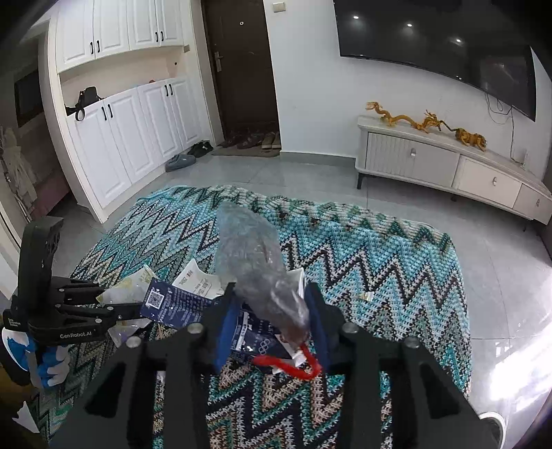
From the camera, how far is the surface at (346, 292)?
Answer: The camera is 202 mm from the surface at (346, 292).
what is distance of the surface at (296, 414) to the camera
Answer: I'd say 120 mm.
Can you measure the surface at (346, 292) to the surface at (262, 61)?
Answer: Just about 2246 mm.
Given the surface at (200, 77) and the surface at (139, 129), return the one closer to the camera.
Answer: The surface at (139, 129) sits closer.
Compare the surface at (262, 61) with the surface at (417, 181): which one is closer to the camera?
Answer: Closer: the surface at (417, 181)
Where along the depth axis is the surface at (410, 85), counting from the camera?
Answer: About 845 mm.
